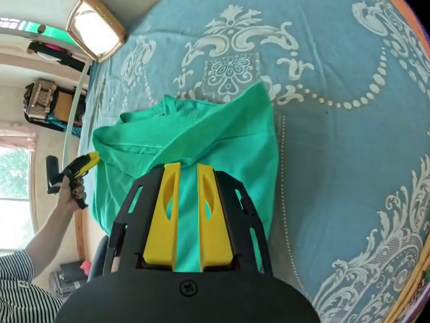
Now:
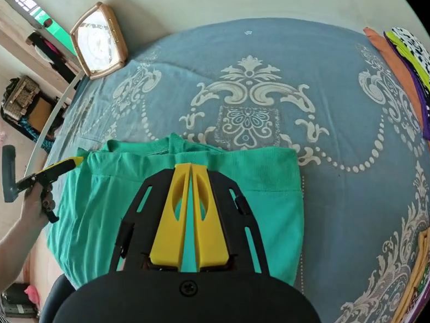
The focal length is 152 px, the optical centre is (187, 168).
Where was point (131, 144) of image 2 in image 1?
[141, 112]
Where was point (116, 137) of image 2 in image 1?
[128, 109]
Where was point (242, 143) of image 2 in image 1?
[225, 91]
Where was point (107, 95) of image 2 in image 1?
[116, 74]
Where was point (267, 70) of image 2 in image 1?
[248, 15]
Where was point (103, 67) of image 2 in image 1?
[107, 48]
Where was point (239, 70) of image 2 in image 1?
[221, 22]
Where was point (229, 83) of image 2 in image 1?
[212, 37]
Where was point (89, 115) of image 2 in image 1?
[105, 95]
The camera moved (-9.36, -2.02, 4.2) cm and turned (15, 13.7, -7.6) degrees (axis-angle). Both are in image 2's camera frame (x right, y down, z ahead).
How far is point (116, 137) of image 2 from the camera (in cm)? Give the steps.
Same point in image 1: (128, 109)
Lens distortion: too large to triangulate
Estimated depth ≈ 49.6 cm
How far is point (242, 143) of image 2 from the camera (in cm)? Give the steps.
Same point in image 1: (225, 91)
Lens distortion: too large to triangulate
Estimated depth ≈ 30.0 cm
